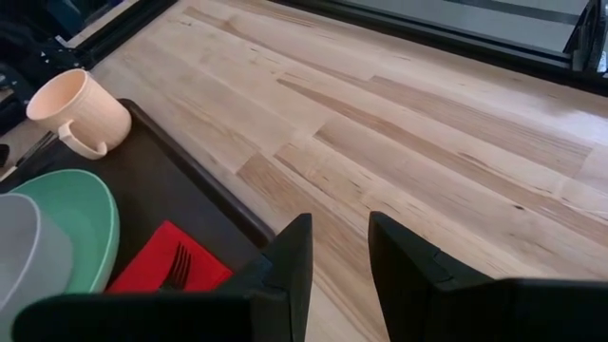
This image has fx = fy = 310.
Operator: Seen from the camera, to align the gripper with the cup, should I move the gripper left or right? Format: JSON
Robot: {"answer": "left"}
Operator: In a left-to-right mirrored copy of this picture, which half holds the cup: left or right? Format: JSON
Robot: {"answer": "right"}
